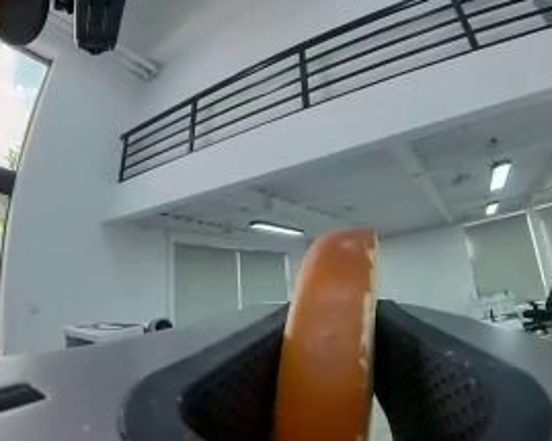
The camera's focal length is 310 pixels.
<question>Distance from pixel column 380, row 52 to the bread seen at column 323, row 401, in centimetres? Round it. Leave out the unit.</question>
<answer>272</answer>
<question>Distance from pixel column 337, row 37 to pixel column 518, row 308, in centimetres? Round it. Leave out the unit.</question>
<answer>611</answer>
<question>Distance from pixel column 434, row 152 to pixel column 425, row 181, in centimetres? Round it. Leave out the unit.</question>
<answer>61</answer>
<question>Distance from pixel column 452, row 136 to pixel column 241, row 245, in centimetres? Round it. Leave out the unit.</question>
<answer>453</answer>
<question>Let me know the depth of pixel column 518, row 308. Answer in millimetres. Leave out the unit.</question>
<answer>5064</answer>
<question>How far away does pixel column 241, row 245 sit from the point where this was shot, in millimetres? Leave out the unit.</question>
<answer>6189</answer>
